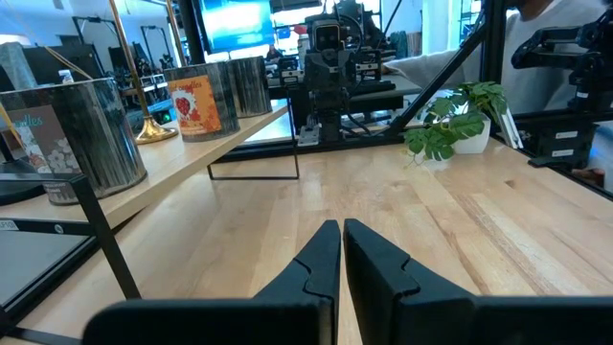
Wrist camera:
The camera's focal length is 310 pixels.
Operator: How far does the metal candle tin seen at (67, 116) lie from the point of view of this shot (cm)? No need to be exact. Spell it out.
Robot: Twenty-three centimetres.
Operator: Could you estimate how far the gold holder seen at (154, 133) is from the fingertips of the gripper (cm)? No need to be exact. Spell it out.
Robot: Forty centimetres.
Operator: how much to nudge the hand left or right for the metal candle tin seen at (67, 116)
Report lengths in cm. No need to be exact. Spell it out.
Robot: Left: nineteen centimetres.
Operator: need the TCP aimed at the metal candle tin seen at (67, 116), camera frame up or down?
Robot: Up.
